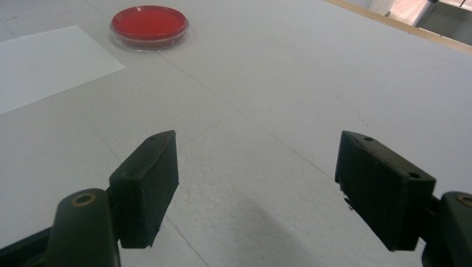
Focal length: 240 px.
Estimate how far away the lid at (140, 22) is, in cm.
24.0
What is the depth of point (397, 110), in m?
0.214
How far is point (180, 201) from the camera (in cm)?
13.9
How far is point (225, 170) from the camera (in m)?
0.156
